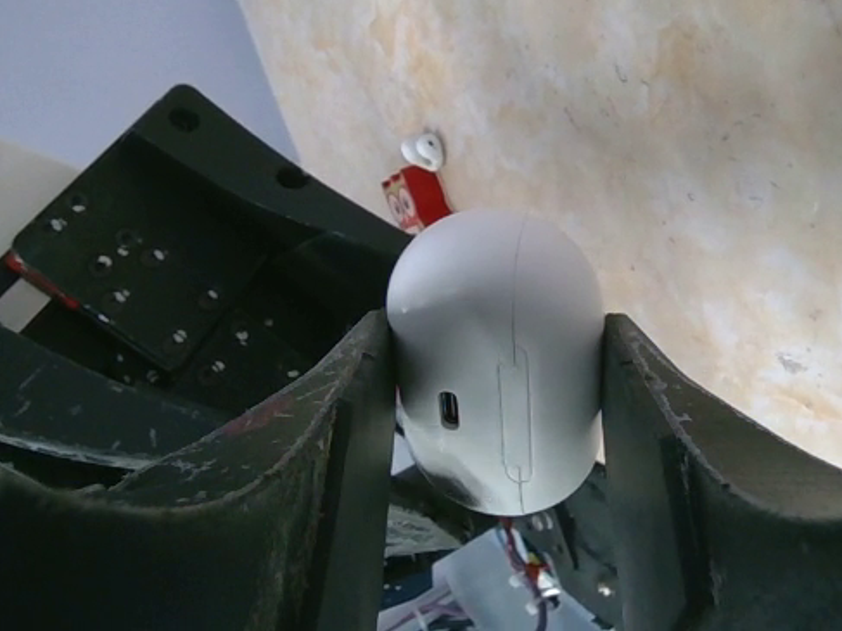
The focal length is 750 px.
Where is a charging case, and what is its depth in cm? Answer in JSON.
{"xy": [498, 393], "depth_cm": 12.8}
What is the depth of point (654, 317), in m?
0.285
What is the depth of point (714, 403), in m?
0.097
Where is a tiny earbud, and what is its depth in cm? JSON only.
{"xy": [426, 149], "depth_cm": 39.6}
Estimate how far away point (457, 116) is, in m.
0.370
